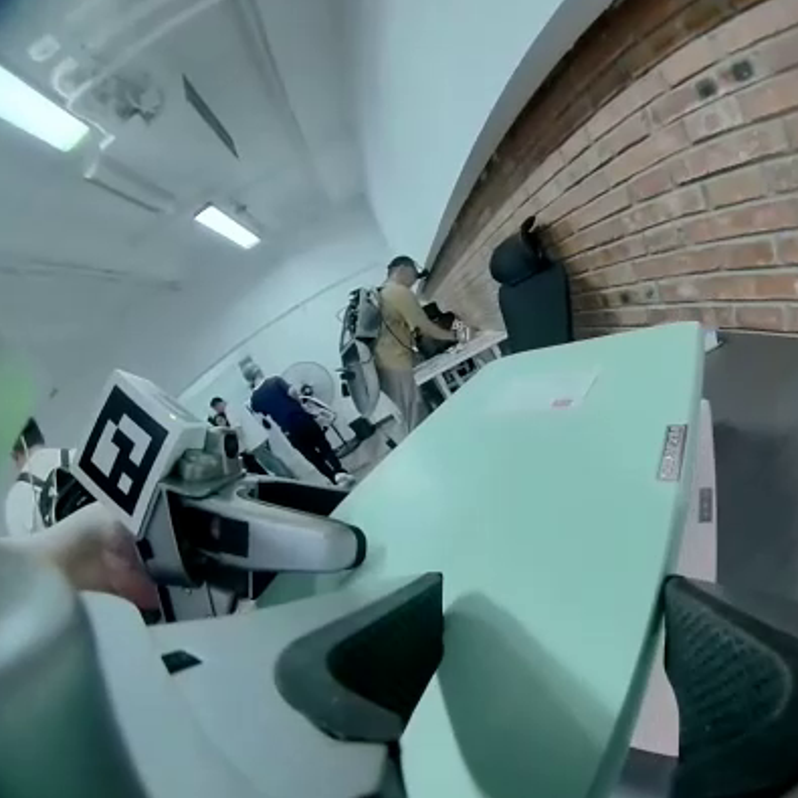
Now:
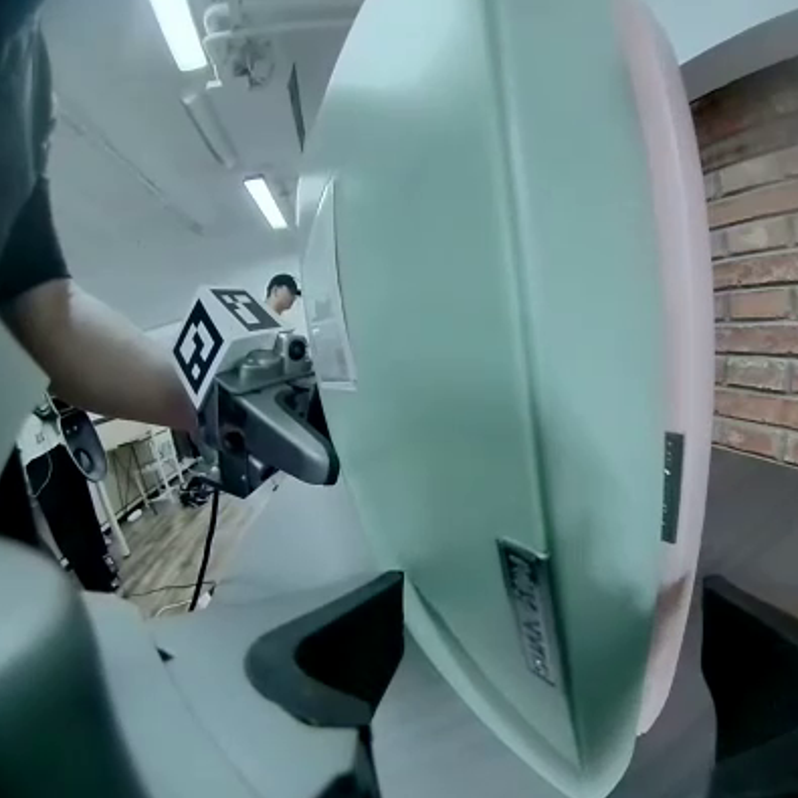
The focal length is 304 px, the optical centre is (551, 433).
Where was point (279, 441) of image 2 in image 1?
moved
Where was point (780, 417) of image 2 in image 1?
out of view
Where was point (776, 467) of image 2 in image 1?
out of view
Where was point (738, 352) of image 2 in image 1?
out of view
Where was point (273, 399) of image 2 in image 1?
moved
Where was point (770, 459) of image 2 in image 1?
out of view
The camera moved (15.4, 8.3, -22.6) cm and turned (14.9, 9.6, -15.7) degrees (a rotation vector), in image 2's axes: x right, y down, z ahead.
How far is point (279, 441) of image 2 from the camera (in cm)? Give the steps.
In image 1: it moved, so can't triangulate
Depth ≈ 14.5 cm
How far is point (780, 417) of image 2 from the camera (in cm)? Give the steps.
In image 1: out of view, so can't triangulate
Depth ≈ 44.7 cm
